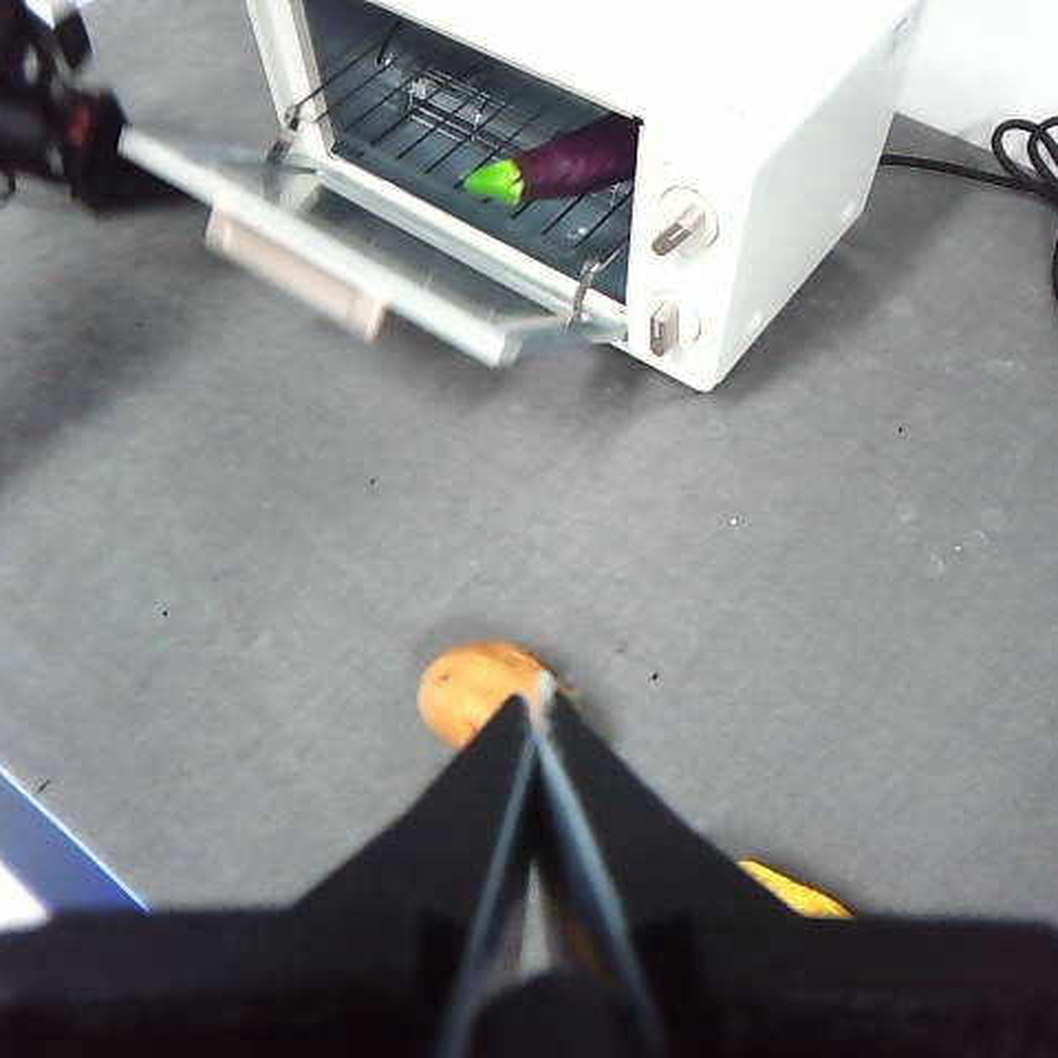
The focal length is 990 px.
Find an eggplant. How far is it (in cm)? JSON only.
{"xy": [567, 162], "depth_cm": 58.4}
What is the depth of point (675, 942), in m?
0.063
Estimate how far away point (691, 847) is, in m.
0.090
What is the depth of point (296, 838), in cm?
50.8
